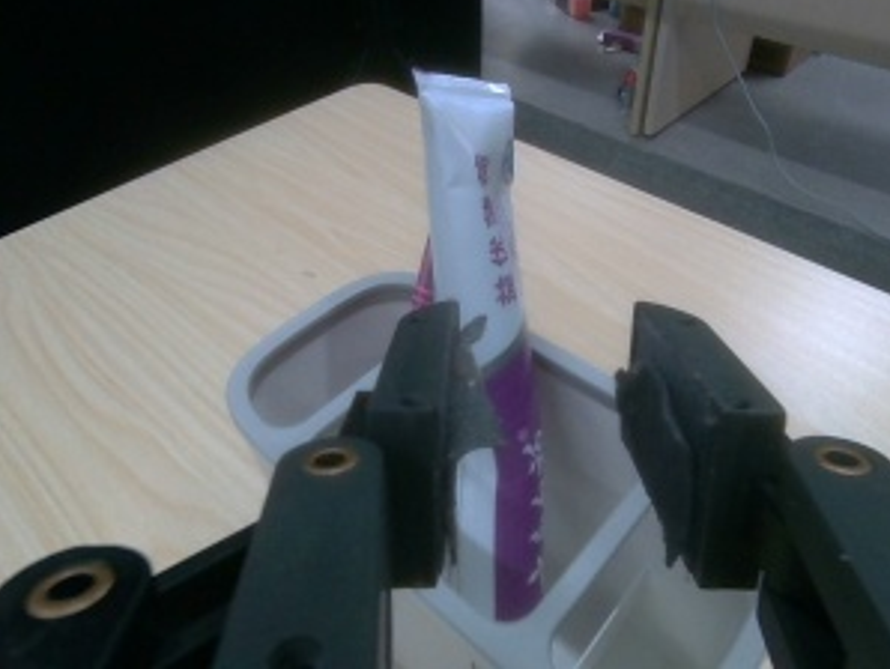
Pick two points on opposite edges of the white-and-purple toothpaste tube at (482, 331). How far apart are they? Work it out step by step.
Real size ≈ 12.5 cm
Edge pixels: (466, 79), (502, 618)
Apparent size = √((502 − 466)² + (618 − 79)²) = 540 px
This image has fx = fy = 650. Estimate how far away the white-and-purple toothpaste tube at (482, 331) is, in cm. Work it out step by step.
Distance = focal length × real size / apparent size = 650 × 12.5 / 540 = 15.0 cm
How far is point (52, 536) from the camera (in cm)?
27.3
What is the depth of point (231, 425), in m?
0.313
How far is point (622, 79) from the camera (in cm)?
201.3
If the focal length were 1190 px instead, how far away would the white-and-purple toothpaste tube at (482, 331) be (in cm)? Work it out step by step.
Distance = focal length × real size / apparent size = 1190 × 12.5 / 540 = 27.5 cm
